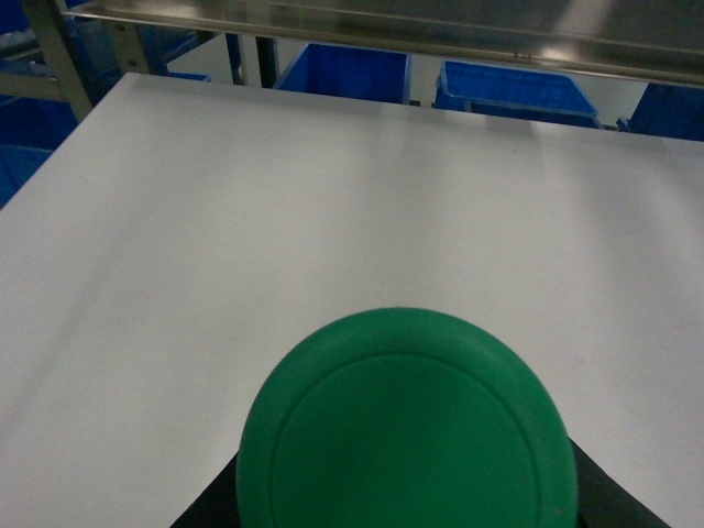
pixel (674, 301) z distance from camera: 38.2 centimeters
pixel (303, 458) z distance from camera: 6.6 centimeters
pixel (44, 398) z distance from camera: 29.4 centimeters
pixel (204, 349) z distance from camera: 32.2 centimeters
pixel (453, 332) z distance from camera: 7.0 centimeters
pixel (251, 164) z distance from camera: 46.0 centimeters
